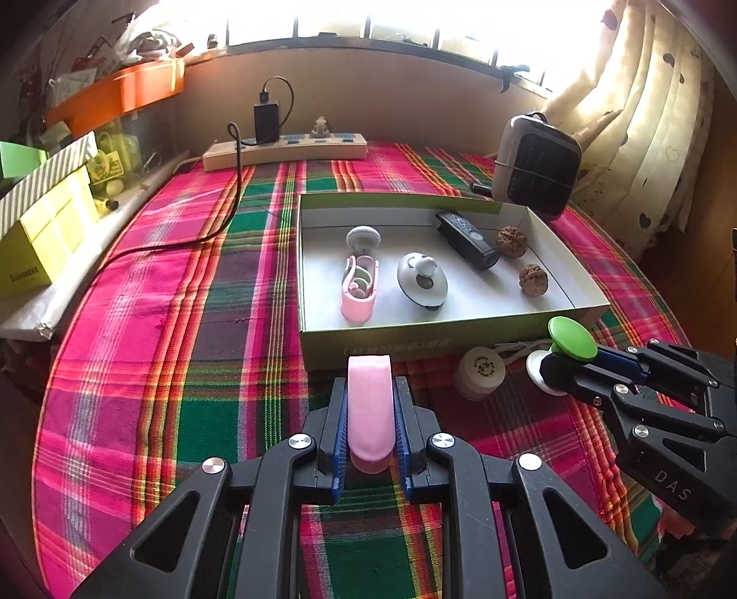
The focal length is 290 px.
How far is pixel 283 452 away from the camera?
0.233ft

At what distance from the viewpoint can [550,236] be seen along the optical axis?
23.9 cm

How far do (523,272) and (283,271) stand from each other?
0.192 metres

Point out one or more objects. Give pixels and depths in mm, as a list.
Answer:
- green box [391,344]: 144 mm
- pink case lid [370,405]: 101 mm
- panda gadget [421,280]: 183 mm

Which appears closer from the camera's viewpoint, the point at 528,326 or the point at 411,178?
the point at 528,326

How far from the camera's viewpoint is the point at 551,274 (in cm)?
24.4

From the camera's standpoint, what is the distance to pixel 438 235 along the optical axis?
0.259m

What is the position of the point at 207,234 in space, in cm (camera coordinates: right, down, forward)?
(-15.0, -6.2, 23.2)

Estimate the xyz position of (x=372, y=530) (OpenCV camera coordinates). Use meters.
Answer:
(0.002, 0.104, 0.098)

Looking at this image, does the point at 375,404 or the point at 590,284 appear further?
the point at 590,284

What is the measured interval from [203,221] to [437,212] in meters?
0.233

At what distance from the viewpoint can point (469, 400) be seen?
0.150m

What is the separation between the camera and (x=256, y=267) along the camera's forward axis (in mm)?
209

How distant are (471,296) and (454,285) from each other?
15 mm

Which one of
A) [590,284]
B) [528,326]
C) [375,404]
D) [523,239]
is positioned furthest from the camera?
[523,239]

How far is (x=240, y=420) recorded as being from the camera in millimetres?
129

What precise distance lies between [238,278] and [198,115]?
0.482 metres

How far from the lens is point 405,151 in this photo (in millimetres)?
461
